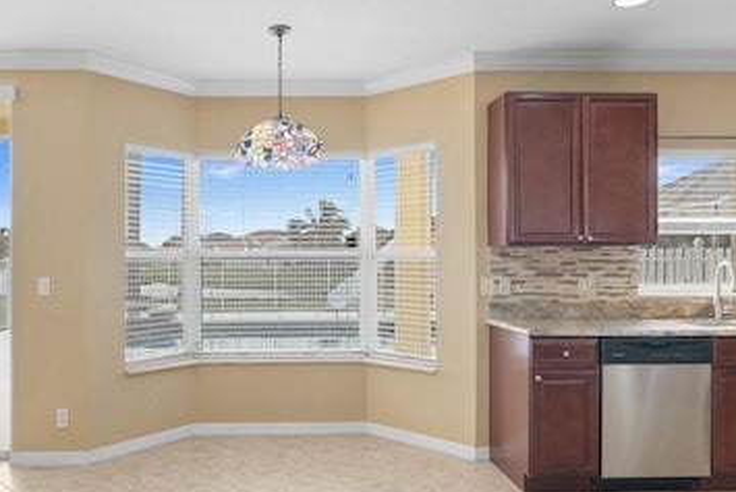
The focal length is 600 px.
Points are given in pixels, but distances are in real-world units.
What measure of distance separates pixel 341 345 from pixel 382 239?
2.88 ft

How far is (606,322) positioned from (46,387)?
364 cm

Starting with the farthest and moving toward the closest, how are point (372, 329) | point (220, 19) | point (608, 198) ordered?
1. point (372, 329)
2. point (608, 198)
3. point (220, 19)

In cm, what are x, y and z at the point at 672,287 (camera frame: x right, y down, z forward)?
(204, 29, 451)

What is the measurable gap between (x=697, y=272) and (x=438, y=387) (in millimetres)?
1928

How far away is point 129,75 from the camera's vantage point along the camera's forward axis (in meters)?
4.02

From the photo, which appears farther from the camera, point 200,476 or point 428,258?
point 428,258

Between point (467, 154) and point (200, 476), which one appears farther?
point (467, 154)

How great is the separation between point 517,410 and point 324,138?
2347 millimetres

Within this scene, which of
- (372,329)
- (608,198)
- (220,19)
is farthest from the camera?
(372,329)

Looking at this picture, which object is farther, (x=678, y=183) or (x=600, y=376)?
(x=678, y=183)

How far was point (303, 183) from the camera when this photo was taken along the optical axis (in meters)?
4.65

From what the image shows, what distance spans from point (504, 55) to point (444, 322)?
1.85 metres

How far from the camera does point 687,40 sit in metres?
4.15

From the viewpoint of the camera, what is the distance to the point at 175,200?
4412mm

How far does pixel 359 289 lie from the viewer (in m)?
4.73

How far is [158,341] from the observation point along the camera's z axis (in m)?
4.27

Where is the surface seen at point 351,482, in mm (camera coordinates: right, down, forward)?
(-120, 1423, 3632)

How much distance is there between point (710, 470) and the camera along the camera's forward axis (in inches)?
149

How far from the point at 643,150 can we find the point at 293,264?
2450 millimetres

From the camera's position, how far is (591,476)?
12.1 ft

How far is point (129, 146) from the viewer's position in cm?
405

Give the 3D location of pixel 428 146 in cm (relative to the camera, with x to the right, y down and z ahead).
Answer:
(40, -71, 445)
